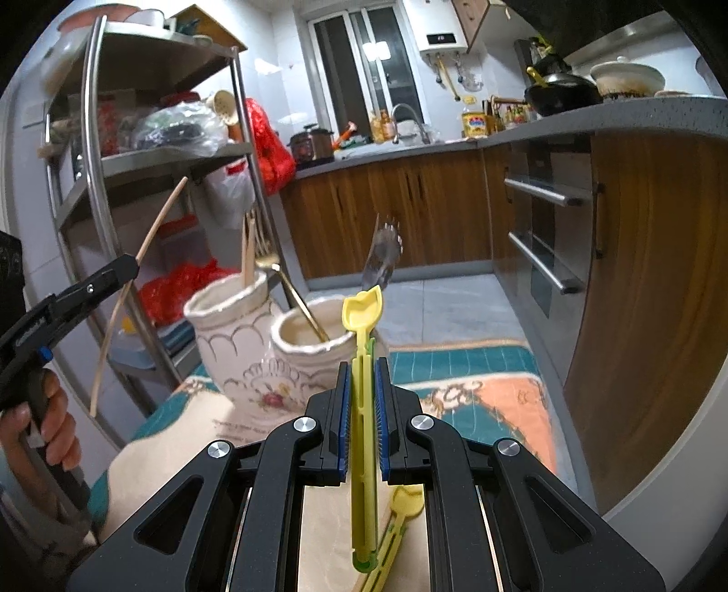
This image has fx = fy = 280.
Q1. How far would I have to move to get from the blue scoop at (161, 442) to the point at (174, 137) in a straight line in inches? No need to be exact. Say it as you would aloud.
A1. no blue scoop in view

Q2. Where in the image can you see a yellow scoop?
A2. (363, 314)

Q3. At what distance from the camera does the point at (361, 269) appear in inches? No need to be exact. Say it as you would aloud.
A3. sixty-eight inches

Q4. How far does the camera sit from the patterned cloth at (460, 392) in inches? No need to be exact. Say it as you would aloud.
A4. nine inches

